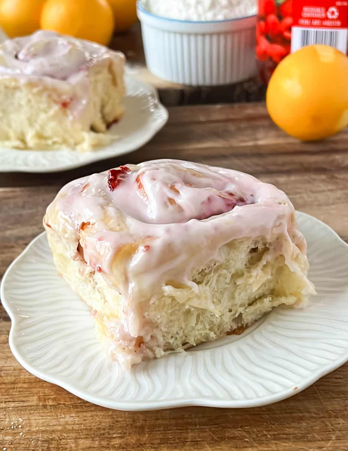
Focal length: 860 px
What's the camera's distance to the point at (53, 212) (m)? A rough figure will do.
I'd say 0.35 metres.
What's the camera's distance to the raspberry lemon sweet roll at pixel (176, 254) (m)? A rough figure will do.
I'd say 0.31 metres.
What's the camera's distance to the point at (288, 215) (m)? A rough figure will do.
I'd say 0.34 metres.
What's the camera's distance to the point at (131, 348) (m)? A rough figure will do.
I'd say 0.32 metres.
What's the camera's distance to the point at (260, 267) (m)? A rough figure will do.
I'd say 0.34 metres.
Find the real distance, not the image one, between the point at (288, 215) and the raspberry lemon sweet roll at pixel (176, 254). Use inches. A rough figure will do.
~2 inches
